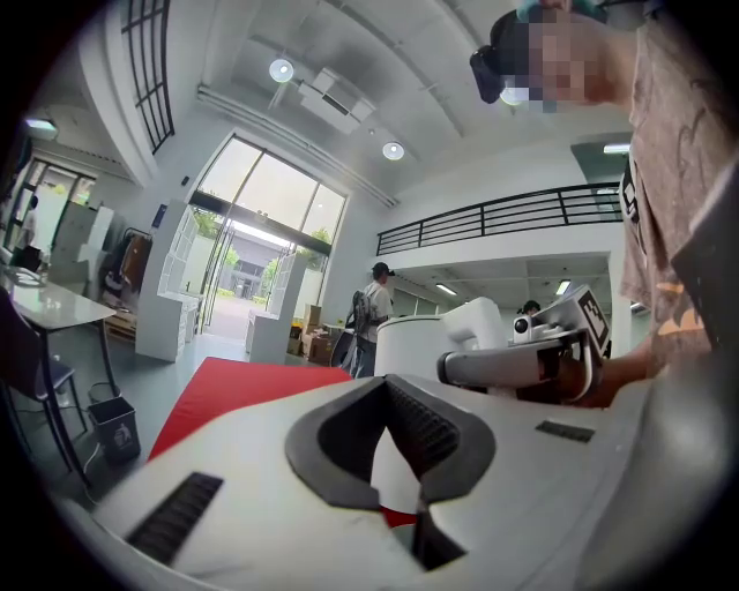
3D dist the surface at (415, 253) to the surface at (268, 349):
3.14 m.
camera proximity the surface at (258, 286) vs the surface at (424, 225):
The surface at (258, 286).
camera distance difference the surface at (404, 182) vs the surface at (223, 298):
1.77 m.
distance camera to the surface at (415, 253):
3.54 m.
